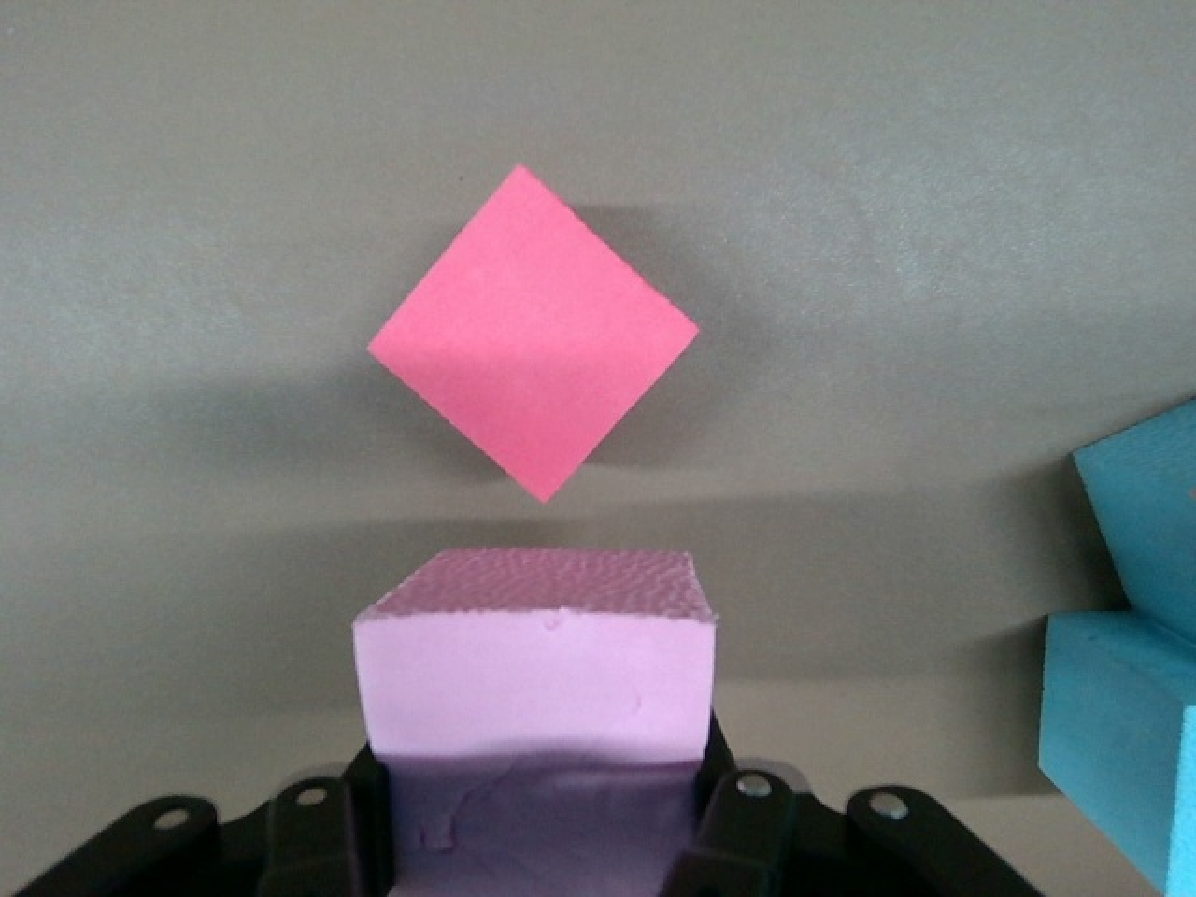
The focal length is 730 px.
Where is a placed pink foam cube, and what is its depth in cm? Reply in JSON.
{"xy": [533, 337], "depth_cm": 17.6}
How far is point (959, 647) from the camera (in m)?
0.251
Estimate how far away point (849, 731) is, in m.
0.257
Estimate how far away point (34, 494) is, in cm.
24.8
